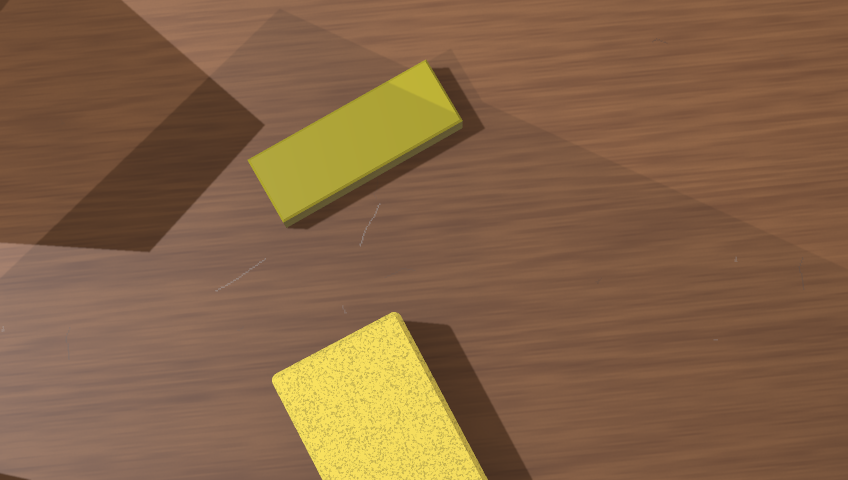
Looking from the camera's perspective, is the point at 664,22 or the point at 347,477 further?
the point at 664,22

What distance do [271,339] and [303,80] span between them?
4.32 inches

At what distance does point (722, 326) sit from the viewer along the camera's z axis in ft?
2.166

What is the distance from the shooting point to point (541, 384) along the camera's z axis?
0.657m

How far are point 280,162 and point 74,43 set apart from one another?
0.346 ft

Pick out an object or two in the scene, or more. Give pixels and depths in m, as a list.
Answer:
- block (356,143): 0.656 m

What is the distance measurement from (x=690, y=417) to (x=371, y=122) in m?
0.177

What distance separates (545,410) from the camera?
25.81 inches

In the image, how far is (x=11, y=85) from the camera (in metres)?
0.677

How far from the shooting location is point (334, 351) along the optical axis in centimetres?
62.6

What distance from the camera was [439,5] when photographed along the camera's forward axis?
0.681m

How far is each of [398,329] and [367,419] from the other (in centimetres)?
3.7

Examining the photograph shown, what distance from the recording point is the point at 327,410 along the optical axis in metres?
0.622

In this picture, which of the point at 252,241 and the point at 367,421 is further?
the point at 252,241

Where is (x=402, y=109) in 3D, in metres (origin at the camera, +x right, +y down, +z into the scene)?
(-0.009, -0.053, 0.658)

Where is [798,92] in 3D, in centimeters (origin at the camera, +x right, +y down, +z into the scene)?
(15.7, -6.2, 67.4)

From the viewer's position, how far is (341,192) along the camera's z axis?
25.96 inches
